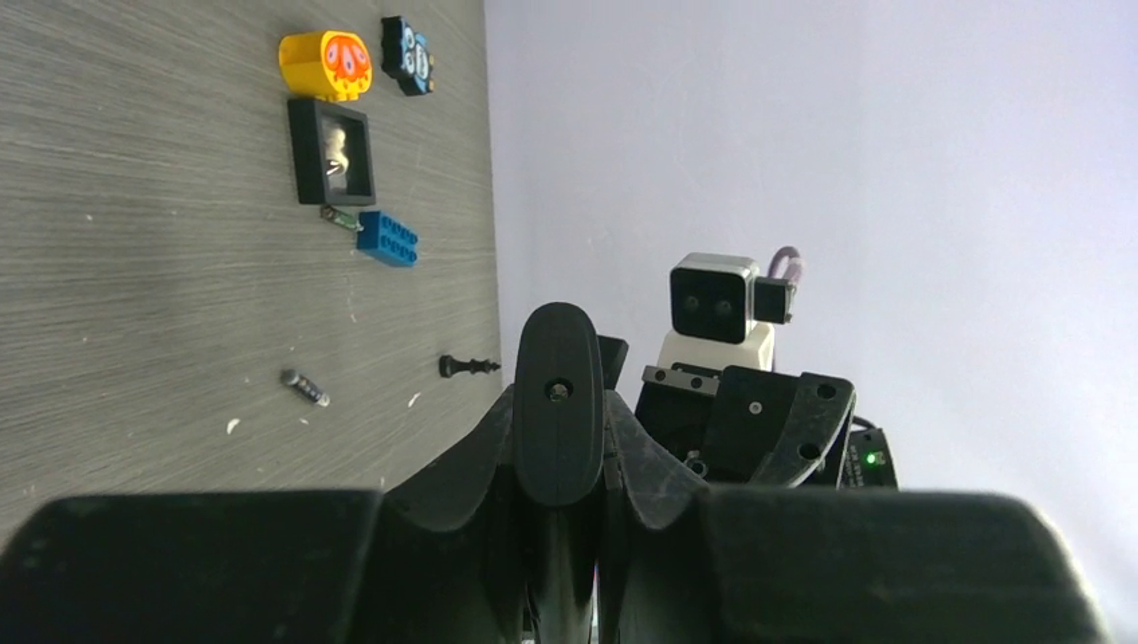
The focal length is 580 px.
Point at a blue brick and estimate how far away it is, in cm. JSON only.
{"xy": [385, 240], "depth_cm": 46.3}
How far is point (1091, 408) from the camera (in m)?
0.74
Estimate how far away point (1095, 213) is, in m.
0.72
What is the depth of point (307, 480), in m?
0.40
